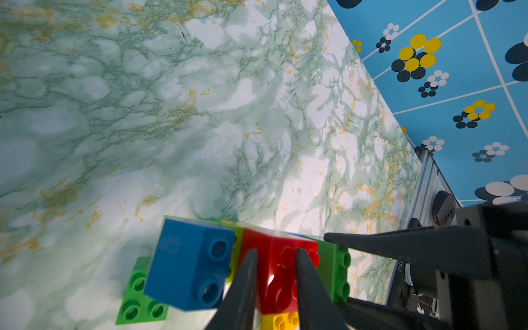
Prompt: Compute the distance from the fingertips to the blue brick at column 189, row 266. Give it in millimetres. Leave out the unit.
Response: 39

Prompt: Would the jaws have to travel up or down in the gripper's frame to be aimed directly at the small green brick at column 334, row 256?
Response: down

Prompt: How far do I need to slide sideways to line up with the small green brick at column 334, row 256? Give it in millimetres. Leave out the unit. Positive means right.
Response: +40

